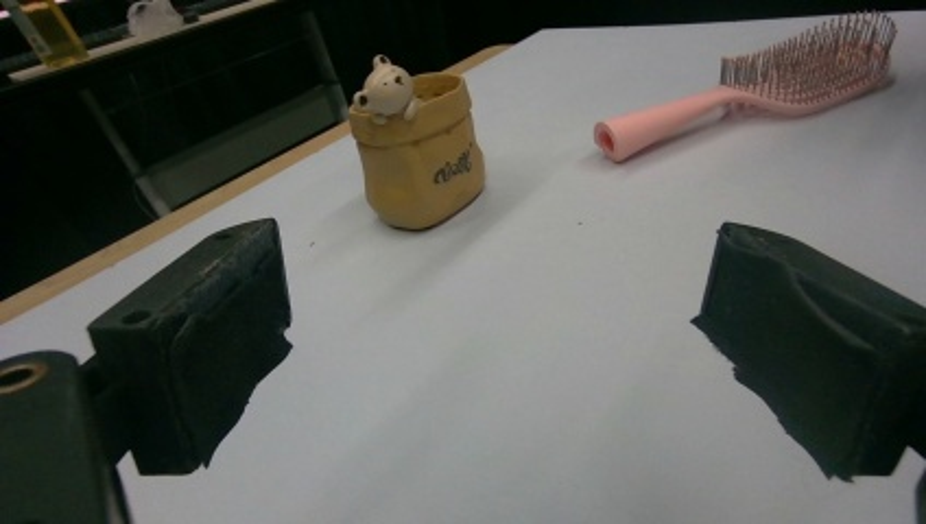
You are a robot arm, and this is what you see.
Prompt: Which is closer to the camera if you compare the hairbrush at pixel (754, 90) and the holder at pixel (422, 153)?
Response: holder

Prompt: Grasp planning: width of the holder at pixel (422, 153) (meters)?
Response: 0.073

